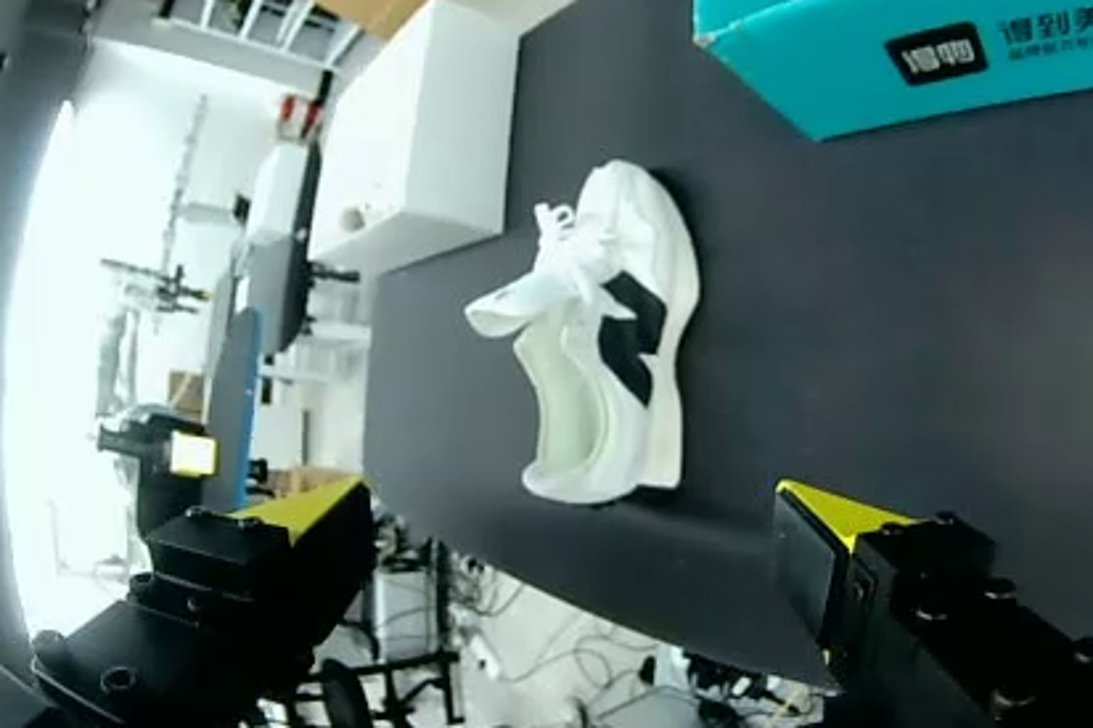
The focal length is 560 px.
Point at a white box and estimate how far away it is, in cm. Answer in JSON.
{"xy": [422, 131], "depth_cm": 61.7}
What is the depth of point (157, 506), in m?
0.318
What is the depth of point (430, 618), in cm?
188.2
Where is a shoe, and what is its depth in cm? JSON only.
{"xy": [610, 292], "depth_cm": 43.5}
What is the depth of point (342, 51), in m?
4.666
